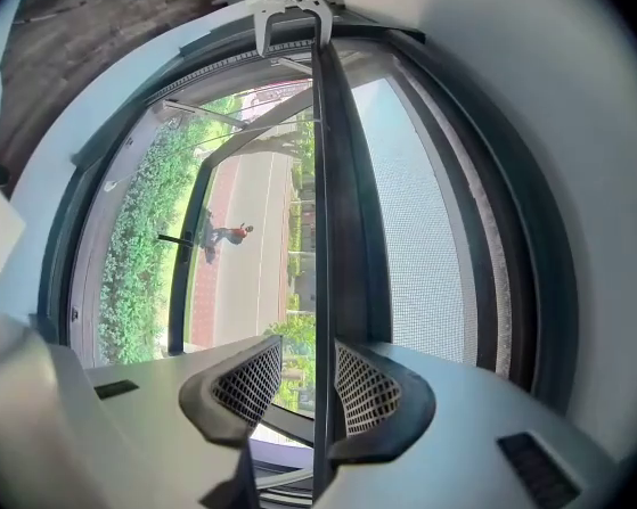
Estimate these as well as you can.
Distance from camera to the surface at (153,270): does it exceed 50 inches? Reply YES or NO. YES
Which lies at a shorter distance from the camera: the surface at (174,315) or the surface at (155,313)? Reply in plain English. The surface at (174,315), I think.
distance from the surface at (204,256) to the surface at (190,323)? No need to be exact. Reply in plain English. It's about 9 inches.
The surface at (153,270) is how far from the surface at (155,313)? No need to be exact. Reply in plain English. My estimate is 36 inches.
